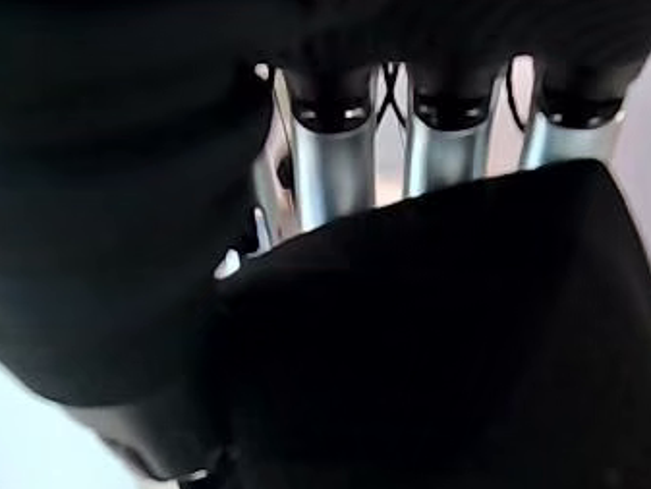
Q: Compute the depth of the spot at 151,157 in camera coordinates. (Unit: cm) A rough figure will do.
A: approximately 6cm
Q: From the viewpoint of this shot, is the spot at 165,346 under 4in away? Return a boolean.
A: true
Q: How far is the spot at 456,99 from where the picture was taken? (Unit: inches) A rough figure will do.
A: approximately 5in
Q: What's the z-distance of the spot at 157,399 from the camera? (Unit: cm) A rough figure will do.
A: approximately 8cm
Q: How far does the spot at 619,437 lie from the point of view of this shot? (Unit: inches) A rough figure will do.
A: approximately 3in
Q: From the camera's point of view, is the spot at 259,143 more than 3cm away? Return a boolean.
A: true
